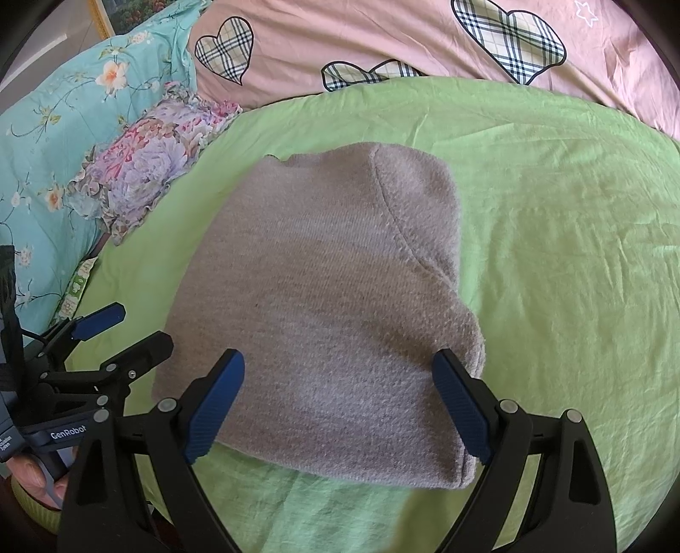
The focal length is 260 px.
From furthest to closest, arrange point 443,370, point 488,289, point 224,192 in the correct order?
point 224,192 > point 488,289 > point 443,370

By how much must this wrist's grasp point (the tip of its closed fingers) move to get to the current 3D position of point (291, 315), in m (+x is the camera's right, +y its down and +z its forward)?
(-0.027, -0.017, 0.017)

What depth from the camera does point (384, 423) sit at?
0.119 meters

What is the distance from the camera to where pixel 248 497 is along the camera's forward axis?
0.126 m

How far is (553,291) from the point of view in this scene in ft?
0.482

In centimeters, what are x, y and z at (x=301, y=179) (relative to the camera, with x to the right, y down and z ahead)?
(-3.6, -10.0, 24.5)

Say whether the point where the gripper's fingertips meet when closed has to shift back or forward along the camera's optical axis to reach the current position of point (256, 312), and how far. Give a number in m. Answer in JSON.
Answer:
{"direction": "forward", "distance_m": 0.022}

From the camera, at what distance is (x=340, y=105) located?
39.2cm

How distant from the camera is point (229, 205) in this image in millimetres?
214

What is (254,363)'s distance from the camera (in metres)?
0.141

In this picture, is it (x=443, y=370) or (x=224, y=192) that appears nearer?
(x=443, y=370)

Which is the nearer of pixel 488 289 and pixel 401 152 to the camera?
pixel 488 289

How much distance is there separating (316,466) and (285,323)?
8.3cm

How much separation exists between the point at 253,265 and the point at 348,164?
0.133 metres

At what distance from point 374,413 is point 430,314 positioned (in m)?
0.059

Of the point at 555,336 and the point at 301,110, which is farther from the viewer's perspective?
the point at 301,110

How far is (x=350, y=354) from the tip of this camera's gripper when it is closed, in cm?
0.7

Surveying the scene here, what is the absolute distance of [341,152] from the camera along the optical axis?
25.0 cm

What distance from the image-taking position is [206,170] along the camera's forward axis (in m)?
0.432

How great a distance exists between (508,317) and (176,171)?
654 millimetres

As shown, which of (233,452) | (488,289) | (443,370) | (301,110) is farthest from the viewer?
(301,110)

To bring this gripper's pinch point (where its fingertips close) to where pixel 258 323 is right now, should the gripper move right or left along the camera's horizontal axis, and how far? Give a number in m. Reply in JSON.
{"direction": "left", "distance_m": 0.048}

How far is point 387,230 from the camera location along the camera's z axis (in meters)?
0.175

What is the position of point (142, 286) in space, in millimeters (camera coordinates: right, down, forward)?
(-277, 8, 297)

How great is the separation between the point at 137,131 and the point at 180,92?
19.1 cm

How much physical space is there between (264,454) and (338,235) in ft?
0.488

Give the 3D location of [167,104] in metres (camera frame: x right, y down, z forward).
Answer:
(-0.448, -0.465, 0.461)
